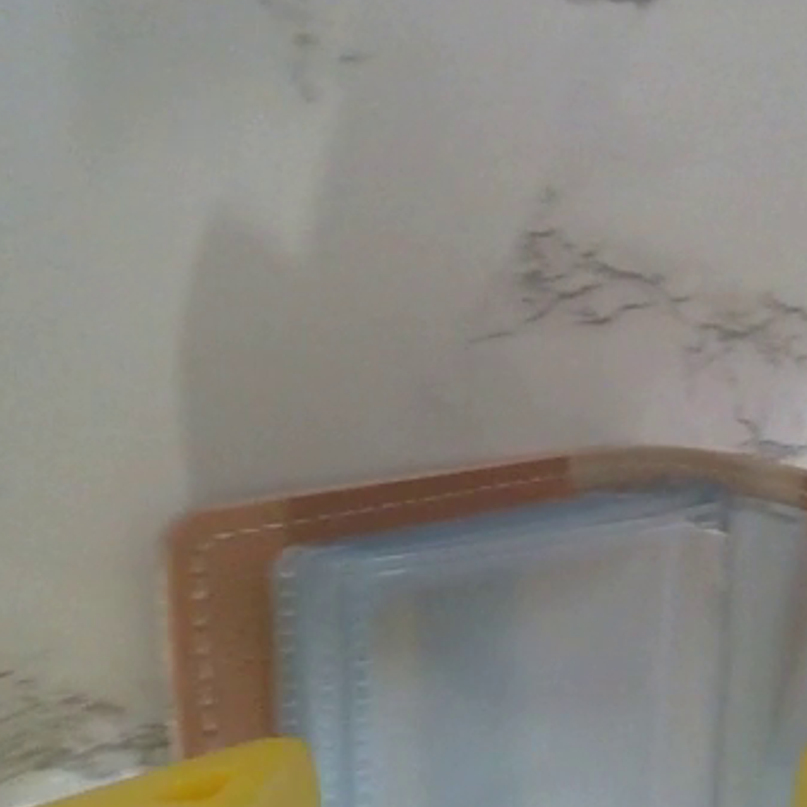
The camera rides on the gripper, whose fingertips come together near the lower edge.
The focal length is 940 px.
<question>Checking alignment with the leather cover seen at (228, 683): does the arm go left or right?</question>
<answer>Left.</answer>
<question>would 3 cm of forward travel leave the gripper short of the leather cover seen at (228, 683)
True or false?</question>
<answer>False.</answer>
